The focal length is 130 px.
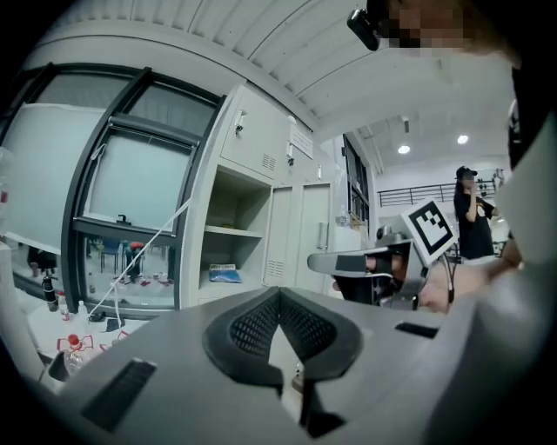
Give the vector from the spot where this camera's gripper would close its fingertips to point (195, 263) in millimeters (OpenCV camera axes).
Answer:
(-259, 73, 242)

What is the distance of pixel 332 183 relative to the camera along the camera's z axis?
446mm

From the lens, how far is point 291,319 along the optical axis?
0.283 ft

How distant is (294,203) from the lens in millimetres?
503

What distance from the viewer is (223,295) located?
15.72 inches

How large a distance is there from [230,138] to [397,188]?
6.815m

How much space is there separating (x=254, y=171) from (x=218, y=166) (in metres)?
0.147

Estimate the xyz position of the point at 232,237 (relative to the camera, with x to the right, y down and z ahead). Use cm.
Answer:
(-30.2, 10.3, 84.9)

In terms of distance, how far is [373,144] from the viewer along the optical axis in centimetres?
402.5

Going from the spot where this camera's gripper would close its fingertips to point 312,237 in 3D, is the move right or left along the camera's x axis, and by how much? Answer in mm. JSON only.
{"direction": "right", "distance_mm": 117}

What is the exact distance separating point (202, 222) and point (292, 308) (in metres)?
0.383

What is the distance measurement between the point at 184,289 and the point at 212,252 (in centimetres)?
39.1

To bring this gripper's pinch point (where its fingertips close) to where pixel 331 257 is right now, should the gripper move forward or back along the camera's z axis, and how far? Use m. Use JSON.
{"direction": "forward", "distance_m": 0.047}

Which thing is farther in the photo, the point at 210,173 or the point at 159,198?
the point at 159,198

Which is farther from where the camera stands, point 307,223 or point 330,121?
point 330,121

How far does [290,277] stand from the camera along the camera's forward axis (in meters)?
0.459

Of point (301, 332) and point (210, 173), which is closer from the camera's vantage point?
point (301, 332)

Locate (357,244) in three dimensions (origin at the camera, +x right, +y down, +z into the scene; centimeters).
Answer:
(77.6, 21.9, 116.5)

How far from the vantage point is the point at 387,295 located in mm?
146

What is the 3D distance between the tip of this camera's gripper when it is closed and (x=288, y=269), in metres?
0.381

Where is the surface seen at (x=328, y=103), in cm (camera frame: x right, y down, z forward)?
(70.0, -164.7, 138.4)

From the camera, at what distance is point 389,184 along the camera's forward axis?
479.1 cm

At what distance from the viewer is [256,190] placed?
0.705 m

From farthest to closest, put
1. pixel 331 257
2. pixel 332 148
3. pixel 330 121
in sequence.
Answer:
pixel 332 148, pixel 330 121, pixel 331 257

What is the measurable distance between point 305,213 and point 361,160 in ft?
20.387

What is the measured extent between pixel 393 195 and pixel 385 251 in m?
6.788

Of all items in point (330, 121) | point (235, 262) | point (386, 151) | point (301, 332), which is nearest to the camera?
point (301, 332)
